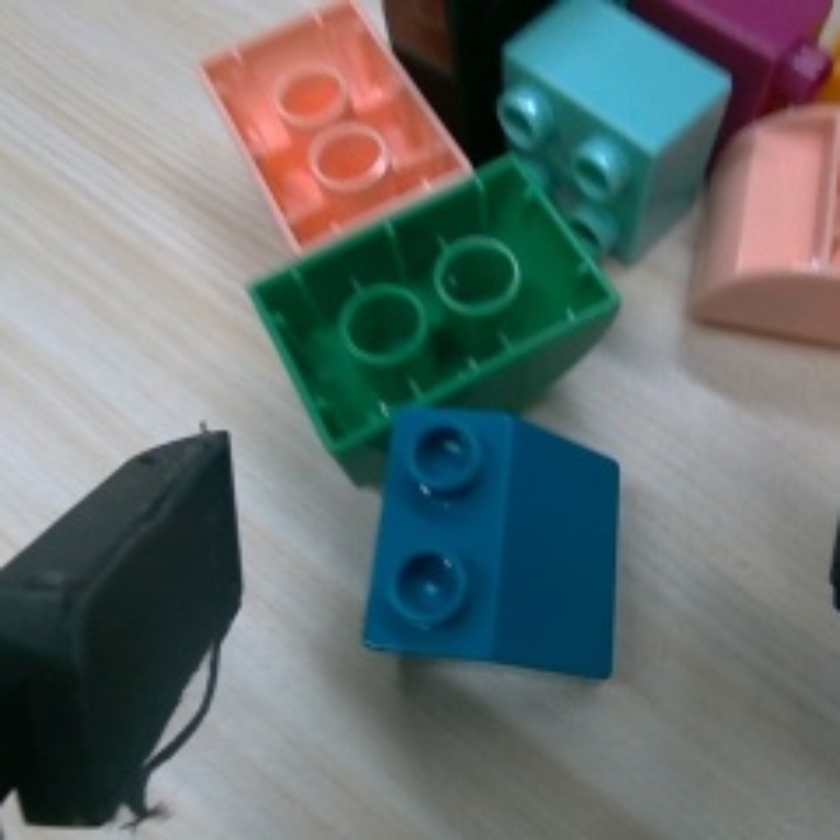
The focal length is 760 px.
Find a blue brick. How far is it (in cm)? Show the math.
Location: (495, 551)
Edges: (486, 660), (517, 417)
Span in the image = √((517 − 486)² + (660 − 417)²) = 245 px
Physical span ≈ 3.1 cm
Distance = focal length × physical span / span in the image = 760 × 3.1 / 245 = 9.6 cm
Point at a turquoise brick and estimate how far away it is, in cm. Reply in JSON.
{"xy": [614, 96], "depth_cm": 11.6}
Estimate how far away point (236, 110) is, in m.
0.133
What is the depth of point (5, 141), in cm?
16.4
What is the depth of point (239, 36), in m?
0.170
